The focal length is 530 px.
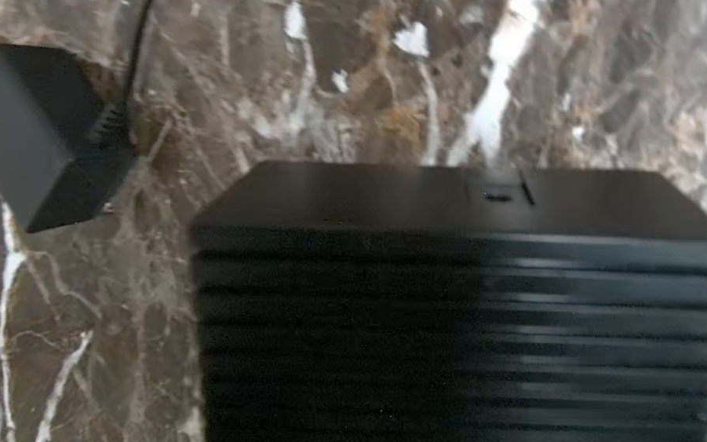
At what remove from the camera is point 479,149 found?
5.45 inches

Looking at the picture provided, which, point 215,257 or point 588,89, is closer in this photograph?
point 215,257

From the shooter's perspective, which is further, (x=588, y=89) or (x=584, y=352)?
(x=588, y=89)

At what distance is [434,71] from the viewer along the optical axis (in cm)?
14.0

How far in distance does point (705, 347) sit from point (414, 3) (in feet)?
0.359

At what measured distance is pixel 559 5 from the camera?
0.395 ft

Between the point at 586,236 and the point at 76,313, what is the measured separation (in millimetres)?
218

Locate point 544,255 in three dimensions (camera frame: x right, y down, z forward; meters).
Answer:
(0.022, 0.004, 0.059)

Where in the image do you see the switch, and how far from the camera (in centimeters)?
(459, 365), 6.6 centimeters

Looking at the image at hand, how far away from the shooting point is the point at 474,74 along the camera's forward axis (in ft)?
0.443

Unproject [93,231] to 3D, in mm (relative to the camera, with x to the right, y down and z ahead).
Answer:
(-93, 2, 218)

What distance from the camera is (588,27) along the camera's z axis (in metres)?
0.118

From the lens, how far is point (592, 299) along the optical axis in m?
0.060

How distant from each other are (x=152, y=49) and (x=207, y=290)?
5.65 inches

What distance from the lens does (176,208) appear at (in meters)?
0.196

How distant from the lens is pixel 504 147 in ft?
0.442

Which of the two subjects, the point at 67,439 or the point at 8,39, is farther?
the point at 67,439

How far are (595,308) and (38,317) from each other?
23.8cm
